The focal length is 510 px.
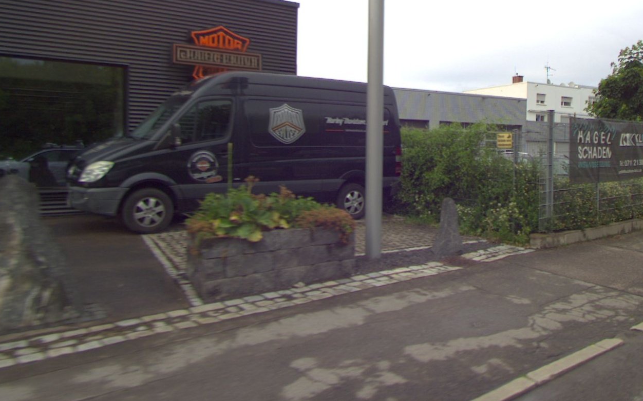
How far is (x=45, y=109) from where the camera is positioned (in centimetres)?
2615

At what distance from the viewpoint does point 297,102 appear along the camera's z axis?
905 cm

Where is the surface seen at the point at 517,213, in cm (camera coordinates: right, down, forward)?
(306, 20, 770)

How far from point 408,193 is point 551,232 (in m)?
3.27

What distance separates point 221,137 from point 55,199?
3329 millimetres

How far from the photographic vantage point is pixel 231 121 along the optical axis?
851 cm

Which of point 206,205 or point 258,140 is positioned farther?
point 258,140

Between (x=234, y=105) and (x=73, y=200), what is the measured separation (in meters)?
2.75

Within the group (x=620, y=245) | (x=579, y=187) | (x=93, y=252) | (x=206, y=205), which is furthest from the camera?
(x=579, y=187)

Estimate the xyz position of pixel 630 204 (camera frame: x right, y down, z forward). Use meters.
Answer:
(6.09, 0.11, 9.47)

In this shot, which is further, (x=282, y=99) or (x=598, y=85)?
(x=598, y=85)

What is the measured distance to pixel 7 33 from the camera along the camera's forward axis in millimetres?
8939

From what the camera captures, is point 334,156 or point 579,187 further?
point 334,156

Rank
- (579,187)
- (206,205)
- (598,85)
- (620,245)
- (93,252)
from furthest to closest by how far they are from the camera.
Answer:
(598,85) > (579,187) > (620,245) > (93,252) > (206,205)

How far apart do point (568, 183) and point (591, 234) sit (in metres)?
1.05

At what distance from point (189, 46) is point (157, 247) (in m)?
4.55

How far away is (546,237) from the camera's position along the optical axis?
747cm

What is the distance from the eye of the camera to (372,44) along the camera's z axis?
21.3 ft

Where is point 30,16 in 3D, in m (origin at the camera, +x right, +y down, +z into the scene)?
(-4.92, -3.03, 9.09)

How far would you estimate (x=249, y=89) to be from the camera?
868 centimetres

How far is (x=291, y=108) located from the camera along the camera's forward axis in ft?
29.6

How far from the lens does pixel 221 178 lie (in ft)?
28.0

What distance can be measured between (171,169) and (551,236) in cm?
594
